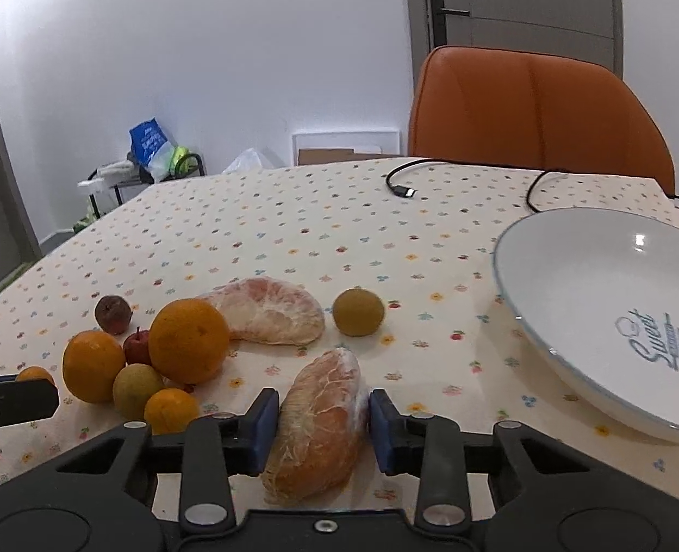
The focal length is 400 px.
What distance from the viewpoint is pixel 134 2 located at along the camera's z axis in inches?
55.76

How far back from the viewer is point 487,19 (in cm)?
123.8

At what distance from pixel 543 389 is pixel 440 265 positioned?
0.117 m

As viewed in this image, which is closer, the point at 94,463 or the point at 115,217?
the point at 94,463

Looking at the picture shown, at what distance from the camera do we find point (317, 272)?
0.272 meters

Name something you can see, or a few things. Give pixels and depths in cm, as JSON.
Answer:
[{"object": "larger orange", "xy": [188, 341], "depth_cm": 17.7}, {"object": "bench", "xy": [315, 224], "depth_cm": 33.6}, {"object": "white plate", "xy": [586, 290], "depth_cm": 21.8}, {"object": "orange chair", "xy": [537, 110], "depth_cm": 54.5}, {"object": "peeled pomelo segment", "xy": [271, 311], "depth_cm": 21.5}]

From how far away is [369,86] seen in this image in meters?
1.491

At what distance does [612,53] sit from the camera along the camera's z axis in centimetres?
115.1

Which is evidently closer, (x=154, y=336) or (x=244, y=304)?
(x=154, y=336)

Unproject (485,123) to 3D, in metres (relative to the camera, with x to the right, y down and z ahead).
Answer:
(0.207, -0.218, 0.522)

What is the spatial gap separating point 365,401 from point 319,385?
1.7 centimetres

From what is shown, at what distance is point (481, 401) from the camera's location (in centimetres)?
16.4

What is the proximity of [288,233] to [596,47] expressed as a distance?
5.246 ft

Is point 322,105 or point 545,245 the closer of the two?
point 545,245

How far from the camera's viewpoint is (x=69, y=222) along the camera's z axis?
217.6 cm

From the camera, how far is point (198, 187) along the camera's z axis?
483 mm

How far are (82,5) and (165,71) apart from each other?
71.3 centimetres

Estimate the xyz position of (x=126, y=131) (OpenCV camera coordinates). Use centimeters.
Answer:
(-107.9, -75.6, 178.4)
